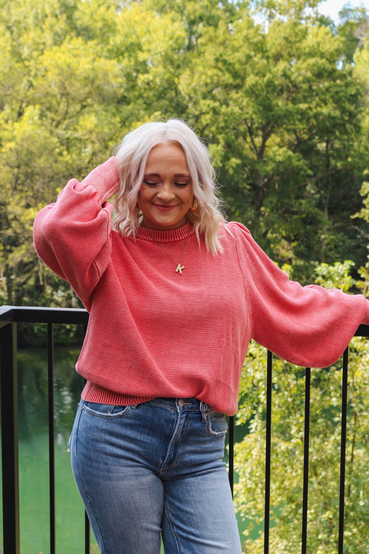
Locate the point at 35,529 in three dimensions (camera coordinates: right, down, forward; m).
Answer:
(-2.18, 3.70, 7.23)

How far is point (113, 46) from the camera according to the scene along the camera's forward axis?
48.7 feet

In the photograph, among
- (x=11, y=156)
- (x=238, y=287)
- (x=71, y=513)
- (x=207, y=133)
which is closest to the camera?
(x=238, y=287)

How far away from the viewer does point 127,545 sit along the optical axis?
1141 millimetres

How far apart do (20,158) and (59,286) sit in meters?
3.76

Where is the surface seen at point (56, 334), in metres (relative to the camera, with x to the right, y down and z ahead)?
(-3.74, 1.68, 14.43)

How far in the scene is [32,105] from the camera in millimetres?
11773

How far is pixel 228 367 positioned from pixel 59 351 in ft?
44.6

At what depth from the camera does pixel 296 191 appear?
14.0 metres

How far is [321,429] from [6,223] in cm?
837

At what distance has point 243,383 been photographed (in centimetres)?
584

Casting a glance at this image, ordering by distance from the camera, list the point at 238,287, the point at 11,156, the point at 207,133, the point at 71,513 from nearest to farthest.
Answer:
1. the point at 238,287
2. the point at 71,513
3. the point at 11,156
4. the point at 207,133

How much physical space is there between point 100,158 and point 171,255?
10.5 meters

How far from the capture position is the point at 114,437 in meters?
1.14

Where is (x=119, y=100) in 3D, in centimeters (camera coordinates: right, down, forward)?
(-183, -495, 1384)

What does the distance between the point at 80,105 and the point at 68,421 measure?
7376 millimetres

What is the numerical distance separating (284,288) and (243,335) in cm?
22

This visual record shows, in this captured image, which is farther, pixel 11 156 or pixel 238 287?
pixel 11 156

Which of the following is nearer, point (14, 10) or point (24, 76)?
point (24, 76)

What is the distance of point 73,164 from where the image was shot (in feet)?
36.4

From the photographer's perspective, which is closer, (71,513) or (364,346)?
(364,346)

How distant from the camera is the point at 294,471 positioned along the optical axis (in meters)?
6.09

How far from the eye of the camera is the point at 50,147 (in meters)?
10.9
